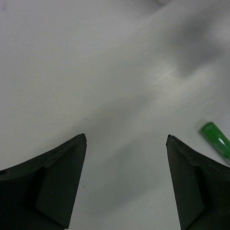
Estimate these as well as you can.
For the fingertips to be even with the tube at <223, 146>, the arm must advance three centimetres.
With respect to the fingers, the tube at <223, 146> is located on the right.
